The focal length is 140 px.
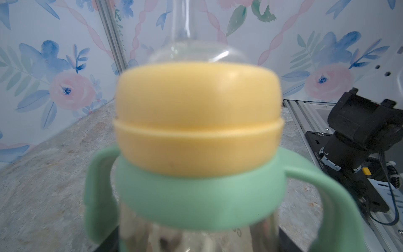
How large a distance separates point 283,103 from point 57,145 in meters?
0.749

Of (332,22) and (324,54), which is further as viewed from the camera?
(324,54)

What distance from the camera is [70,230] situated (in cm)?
23.1

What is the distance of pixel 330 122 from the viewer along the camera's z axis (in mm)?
274

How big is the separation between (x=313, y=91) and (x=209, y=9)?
17.90 inches

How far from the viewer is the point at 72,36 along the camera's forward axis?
18.69 inches

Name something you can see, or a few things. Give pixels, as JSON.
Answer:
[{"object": "nipple", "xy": [189, 49]}]

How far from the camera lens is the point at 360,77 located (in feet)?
1.485

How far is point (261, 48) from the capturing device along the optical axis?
487 mm

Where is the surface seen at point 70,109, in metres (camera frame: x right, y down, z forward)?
(-0.448, -0.061, 0.490)

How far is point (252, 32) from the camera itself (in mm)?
470

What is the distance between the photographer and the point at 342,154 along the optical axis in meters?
0.278

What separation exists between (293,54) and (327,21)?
0.331ft

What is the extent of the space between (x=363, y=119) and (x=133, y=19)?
2.411ft

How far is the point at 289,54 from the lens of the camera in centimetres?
47.2

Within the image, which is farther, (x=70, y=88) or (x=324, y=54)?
(x=70, y=88)

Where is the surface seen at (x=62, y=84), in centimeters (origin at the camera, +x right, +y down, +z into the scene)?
(-44.6, -13.5, 46.0)

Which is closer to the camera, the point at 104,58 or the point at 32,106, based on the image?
the point at 32,106
